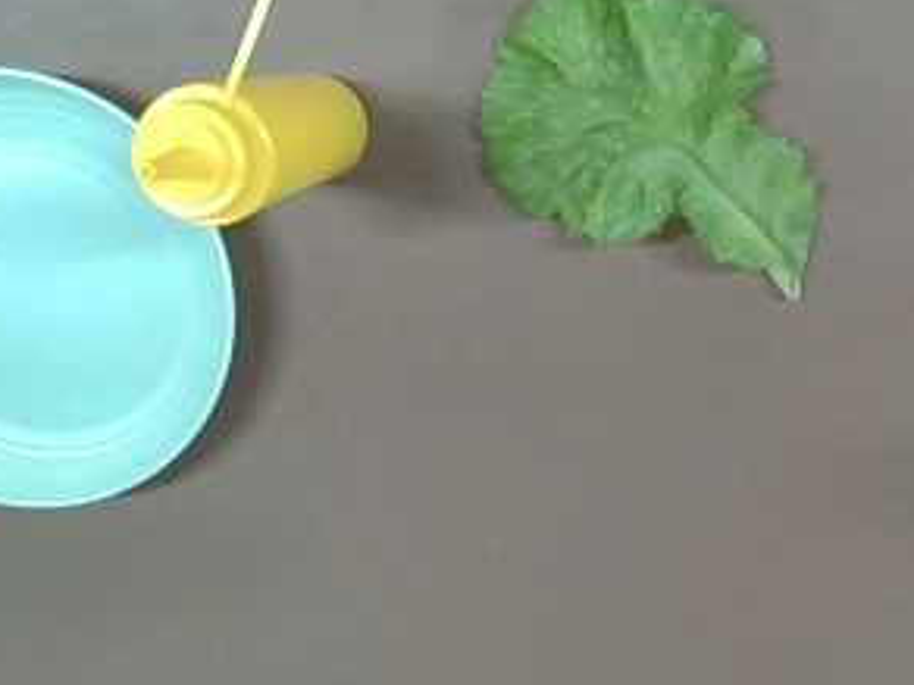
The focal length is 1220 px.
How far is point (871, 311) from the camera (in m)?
0.554
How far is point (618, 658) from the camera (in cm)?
59.6
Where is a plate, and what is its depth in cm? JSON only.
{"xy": [17, 323], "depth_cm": 55.6}
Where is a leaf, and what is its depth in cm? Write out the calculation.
Location: (621, 132)
Edges: (492, 73), (803, 161)
Size in the image = sqrt((803 - 492)^2 + (161 - 73)^2) = 323 px
Actual size ≈ 14.1 cm
Depth = focal length * actual size / size in the image = 1220 * 14.1 / 323 = 53.3 cm
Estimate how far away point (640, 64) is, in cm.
52.1
